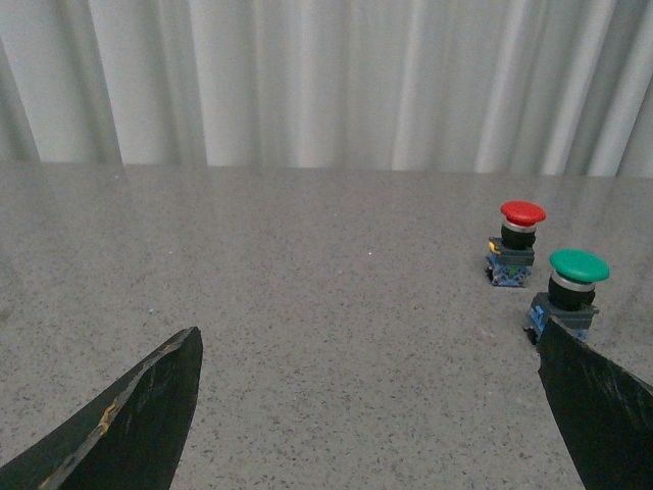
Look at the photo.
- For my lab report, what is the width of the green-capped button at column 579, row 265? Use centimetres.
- 3.6 centimetres.
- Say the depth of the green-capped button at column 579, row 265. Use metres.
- 0.282 metres.
